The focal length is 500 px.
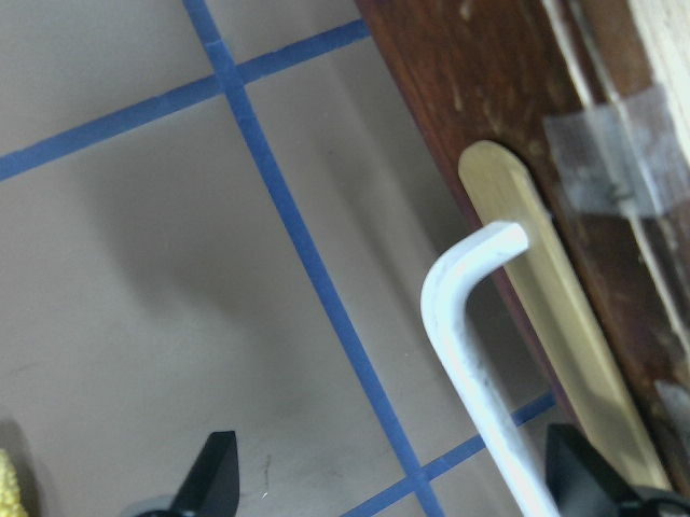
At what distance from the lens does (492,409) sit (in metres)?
0.133

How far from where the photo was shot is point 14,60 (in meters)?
0.224

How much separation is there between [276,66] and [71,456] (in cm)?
21.7

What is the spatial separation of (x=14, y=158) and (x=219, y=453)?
0.596ft

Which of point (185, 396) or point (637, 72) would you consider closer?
point (637, 72)

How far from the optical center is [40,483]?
23.9 centimetres

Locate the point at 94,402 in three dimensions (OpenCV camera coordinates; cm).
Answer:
(-12.3, 6.9, 24.2)

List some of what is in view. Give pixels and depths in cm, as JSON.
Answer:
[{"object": "white handle", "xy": [468, 345], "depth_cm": 13.0}]

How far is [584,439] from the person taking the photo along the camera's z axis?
5.23 inches

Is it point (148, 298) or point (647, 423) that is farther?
point (148, 298)

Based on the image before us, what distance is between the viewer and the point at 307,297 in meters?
0.264

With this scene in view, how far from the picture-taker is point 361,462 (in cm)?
27.8

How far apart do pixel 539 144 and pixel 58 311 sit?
224 millimetres

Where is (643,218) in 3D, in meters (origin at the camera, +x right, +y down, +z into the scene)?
(0.059, -0.009, 0.100)

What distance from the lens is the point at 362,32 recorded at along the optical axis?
0.261 m

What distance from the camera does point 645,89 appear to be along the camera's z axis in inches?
3.69

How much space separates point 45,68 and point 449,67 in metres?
0.197

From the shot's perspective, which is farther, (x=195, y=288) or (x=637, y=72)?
(x=195, y=288)
